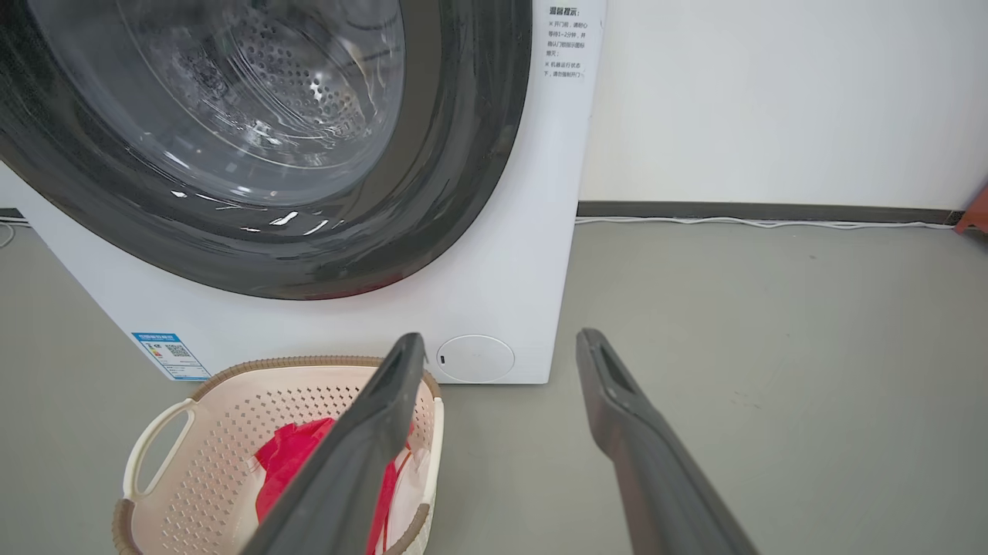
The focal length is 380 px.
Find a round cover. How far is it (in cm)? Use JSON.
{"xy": [477, 358], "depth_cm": 50.0}
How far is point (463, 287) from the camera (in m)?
0.424
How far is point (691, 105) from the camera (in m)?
0.644
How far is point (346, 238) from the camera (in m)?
0.372
